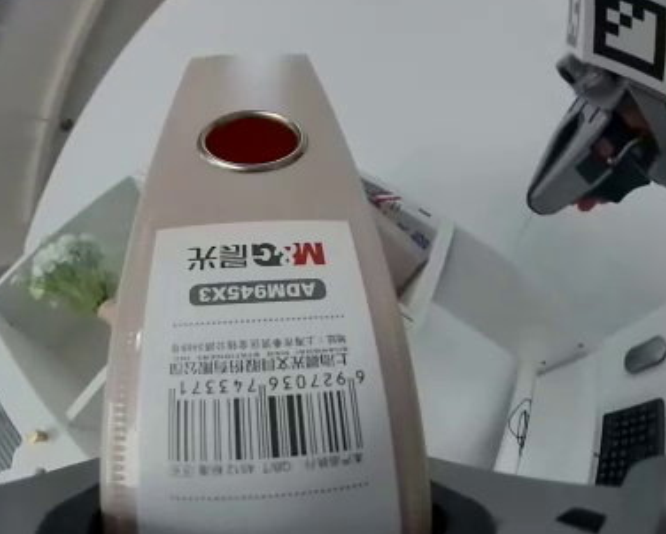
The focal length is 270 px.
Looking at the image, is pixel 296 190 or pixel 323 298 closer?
pixel 323 298

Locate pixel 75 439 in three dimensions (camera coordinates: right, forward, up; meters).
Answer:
(-0.282, 0.169, -0.188)

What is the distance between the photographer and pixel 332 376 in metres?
0.068

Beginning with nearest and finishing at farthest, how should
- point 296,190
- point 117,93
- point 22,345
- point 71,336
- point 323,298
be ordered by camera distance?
point 323,298
point 296,190
point 22,345
point 71,336
point 117,93

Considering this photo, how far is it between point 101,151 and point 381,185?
135.6cm

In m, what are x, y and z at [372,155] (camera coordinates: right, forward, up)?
(0.103, 0.668, 0.275)

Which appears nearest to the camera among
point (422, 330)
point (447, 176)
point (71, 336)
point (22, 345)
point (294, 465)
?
point (294, 465)

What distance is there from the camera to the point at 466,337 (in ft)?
2.496

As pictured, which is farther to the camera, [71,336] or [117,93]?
[117,93]

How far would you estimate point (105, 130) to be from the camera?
1.001 m

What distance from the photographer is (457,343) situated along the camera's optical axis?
0.757 m

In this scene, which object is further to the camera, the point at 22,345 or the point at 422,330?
the point at 422,330

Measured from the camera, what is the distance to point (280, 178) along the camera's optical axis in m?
0.103

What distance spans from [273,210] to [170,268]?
0.041 meters

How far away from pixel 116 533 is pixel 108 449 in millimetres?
23

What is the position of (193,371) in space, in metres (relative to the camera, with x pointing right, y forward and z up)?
(-0.035, 0.059, -0.027)

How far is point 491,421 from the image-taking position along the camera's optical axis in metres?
0.737

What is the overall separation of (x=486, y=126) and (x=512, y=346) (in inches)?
22.72

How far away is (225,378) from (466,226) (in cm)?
65.3

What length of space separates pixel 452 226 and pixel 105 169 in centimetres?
143.7

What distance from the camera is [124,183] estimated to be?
1.476ft

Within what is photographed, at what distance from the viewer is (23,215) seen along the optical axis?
7.726 ft

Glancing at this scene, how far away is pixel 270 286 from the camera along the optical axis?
0.254 ft
